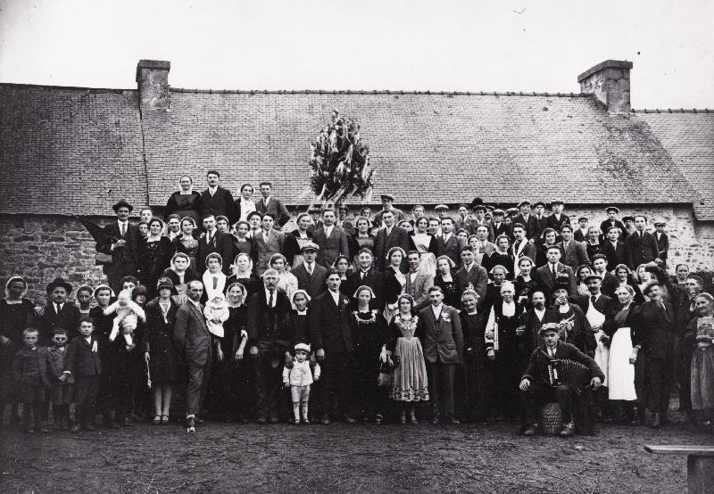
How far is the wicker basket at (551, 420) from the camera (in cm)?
825.8
